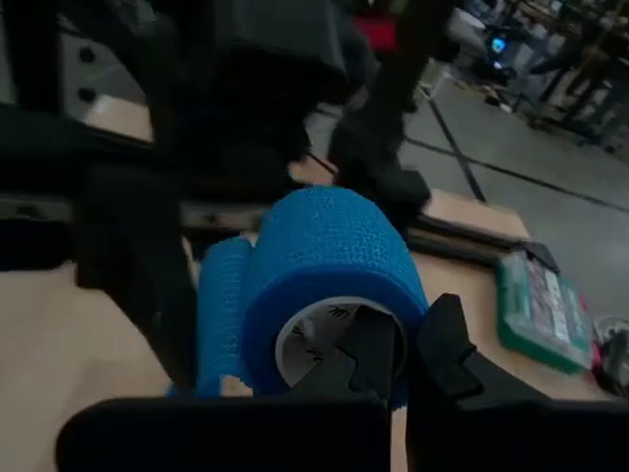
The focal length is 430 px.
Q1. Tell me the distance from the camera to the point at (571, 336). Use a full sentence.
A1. The point at (571, 336) appears at a camera distance of 1.7 feet.

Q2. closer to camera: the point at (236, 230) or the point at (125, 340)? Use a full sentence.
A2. Of the point at (236, 230) and the point at (125, 340), the camera is closer to the point at (236, 230).

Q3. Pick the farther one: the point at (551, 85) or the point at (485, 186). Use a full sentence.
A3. Between the point at (551, 85) and the point at (485, 186), the greater distance from the camera belongs to the point at (551, 85).

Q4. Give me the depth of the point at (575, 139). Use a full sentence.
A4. The point at (575, 139) lies at roughly 13.5 feet from the camera.

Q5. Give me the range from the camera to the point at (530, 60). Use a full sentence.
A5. The distance from the camera to the point at (530, 60) is 14.3 feet.

